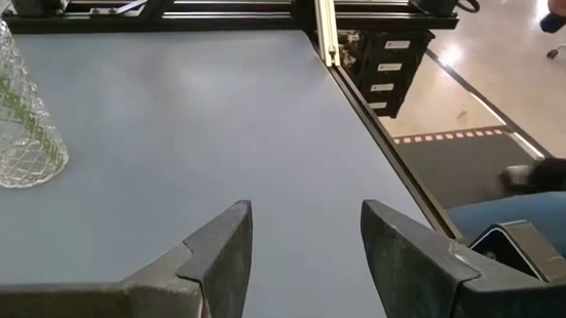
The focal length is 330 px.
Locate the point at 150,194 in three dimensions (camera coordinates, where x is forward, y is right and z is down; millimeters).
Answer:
(262, -105, 28)

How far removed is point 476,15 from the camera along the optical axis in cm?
306.4

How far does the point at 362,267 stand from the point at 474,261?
18.3 centimetres

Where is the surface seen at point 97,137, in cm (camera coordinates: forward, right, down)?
(29.8, -17.0, -1.9)

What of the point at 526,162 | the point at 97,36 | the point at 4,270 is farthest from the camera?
the point at 526,162

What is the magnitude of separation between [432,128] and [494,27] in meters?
1.850

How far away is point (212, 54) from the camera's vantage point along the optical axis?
0.423 m

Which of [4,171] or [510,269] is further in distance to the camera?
[4,171]

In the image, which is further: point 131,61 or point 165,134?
point 131,61

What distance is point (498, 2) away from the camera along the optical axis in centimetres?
340.7

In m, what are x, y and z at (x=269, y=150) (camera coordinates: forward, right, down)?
(0.313, -0.013, -0.008)

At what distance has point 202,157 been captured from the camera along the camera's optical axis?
0.296 meters

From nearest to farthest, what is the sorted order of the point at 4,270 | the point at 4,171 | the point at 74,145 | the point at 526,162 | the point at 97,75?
the point at 4,270, the point at 4,171, the point at 74,145, the point at 97,75, the point at 526,162

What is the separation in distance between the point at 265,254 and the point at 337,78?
0.851 feet

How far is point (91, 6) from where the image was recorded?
44.3 centimetres

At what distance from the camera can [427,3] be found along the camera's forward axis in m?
0.555

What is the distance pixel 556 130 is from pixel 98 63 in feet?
7.491

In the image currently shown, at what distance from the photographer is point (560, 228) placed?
1.989ft

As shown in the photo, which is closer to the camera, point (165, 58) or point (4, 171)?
point (4, 171)

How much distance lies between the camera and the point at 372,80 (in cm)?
59.8

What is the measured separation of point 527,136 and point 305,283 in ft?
6.667

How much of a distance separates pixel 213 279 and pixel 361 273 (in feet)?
0.631

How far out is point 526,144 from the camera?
1.741 m
